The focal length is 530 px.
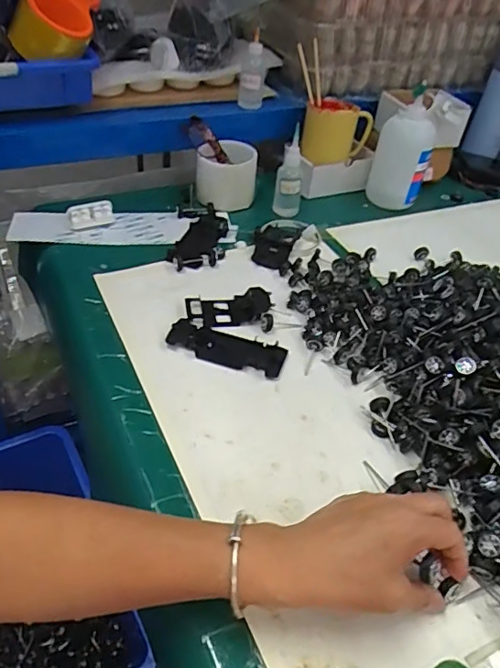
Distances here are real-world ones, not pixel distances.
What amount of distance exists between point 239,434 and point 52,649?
0.73 metres

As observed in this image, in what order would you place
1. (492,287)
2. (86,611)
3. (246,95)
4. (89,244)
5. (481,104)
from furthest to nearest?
1. (481,104)
2. (246,95)
3. (89,244)
4. (492,287)
5. (86,611)

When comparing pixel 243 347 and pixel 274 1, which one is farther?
pixel 274 1

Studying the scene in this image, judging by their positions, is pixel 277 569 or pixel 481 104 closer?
pixel 277 569

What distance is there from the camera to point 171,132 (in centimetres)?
77.5

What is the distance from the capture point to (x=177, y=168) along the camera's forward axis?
3.967ft

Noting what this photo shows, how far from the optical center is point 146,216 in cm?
74.9

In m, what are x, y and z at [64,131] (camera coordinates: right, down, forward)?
(-0.254, -0.277, 0.720)

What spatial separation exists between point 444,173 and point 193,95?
1.410ft

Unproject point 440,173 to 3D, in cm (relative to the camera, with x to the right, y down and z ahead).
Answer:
(31.6, -26.6, 89.1)

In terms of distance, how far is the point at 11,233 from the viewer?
0.67 meters

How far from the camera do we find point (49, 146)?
26.88 inches

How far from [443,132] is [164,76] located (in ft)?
1.45

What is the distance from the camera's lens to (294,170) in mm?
739

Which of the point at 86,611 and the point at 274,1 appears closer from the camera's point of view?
the point at 86,611

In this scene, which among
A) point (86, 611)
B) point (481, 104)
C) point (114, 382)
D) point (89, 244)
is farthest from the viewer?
point (481, 104)

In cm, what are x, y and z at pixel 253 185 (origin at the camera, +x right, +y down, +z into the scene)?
(0.4, -21.8, 78.1)

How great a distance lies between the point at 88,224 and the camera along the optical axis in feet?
2.35

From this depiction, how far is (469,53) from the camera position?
3.047 ft

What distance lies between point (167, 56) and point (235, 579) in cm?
71.7

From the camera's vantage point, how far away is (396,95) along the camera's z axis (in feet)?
2.91

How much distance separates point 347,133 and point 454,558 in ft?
2.10

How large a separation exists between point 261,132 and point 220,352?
1.412ft
